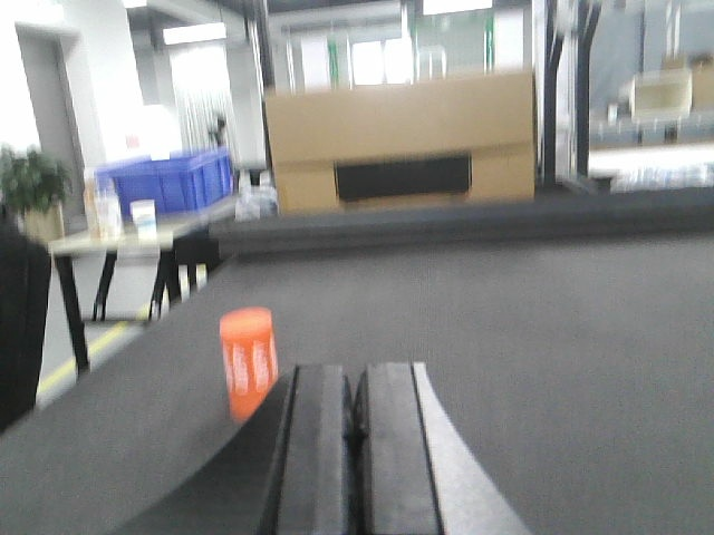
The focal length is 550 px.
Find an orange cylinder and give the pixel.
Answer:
(248, 361)

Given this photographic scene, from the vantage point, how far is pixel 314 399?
0.320 feet

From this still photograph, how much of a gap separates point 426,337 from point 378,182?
1.483ft

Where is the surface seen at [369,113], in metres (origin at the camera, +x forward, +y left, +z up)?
(0.965, -0.040, 0.227)

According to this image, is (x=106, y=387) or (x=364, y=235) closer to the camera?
(x=106, y=387)

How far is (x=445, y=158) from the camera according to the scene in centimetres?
97.7

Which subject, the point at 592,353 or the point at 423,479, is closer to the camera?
the point at 423,479

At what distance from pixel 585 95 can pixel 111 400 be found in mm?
1768

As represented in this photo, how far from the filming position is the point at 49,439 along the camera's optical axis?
1.489ft

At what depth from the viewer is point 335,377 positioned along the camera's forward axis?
0.105m

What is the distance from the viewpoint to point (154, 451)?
42.2 cm

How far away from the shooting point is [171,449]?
42.2 cm

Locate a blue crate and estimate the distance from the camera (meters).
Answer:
(169, 182), 1.677 meters

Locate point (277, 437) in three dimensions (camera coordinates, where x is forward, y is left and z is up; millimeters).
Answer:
(88, 11, -31)

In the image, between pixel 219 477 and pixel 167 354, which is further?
pixel 167 354

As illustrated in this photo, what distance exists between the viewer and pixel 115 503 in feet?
1.201

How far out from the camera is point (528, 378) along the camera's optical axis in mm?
490

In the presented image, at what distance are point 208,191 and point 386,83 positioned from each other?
0.962m

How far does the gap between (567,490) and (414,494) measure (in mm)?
324
